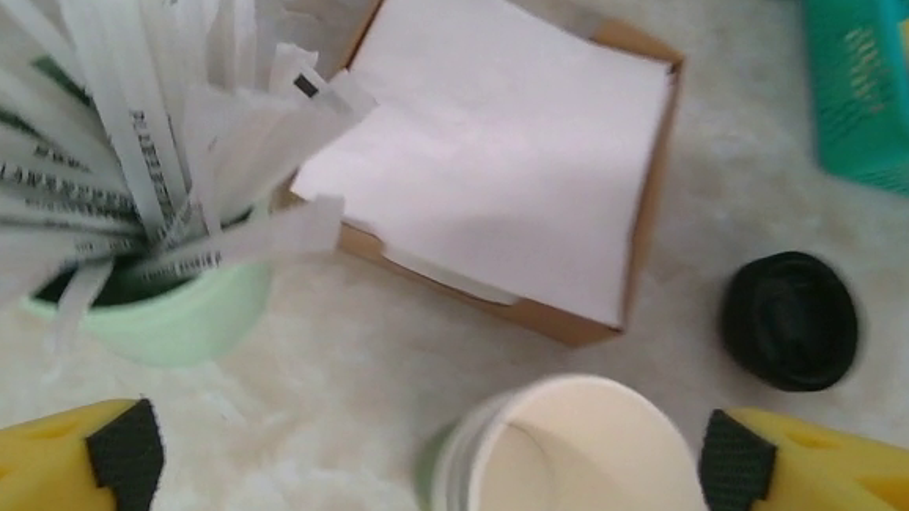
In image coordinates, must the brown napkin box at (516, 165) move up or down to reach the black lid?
down

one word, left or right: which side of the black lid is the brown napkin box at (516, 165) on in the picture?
left

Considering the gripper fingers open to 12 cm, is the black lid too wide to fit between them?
No

